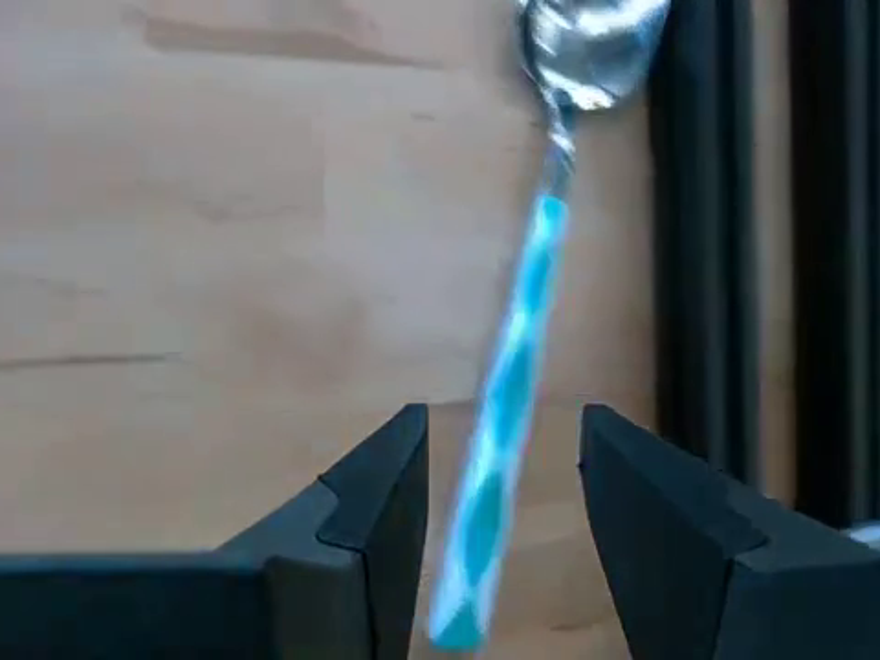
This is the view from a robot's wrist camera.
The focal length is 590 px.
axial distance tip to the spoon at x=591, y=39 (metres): 0.09
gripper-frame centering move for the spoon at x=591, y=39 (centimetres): 3 to the right, 7 up
